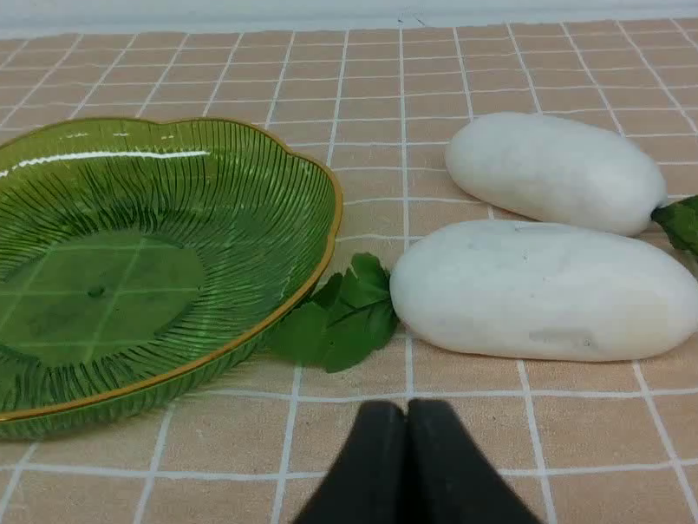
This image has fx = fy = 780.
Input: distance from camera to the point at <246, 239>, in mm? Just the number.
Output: 427
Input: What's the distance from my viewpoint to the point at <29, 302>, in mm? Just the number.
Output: 395
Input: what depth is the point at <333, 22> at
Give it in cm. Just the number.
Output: 72.9
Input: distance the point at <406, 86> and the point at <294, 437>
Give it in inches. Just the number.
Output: 14.1
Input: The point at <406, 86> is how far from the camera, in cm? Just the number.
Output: 60.1
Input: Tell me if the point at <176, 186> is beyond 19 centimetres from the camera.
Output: yes
